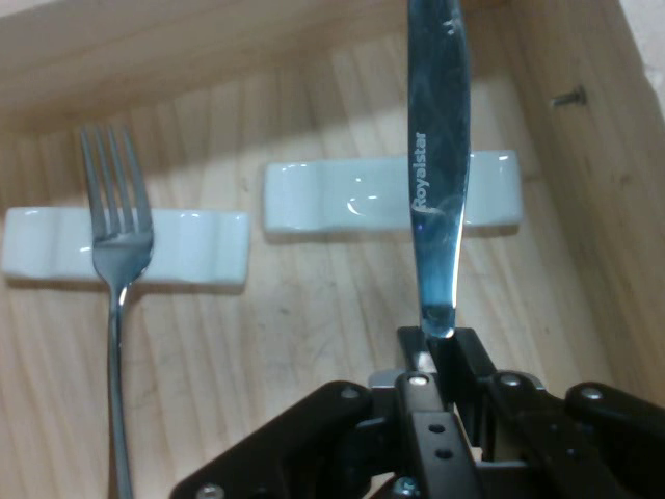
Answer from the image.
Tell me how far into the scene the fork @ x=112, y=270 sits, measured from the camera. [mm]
284 millimetres
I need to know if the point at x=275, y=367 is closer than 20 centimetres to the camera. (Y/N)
N
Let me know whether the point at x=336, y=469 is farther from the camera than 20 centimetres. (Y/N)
N
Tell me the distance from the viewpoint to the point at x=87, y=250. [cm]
28.8 centimetres
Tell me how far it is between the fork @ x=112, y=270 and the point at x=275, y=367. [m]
0.085 metres
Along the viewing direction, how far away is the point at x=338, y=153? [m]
0.296 metres
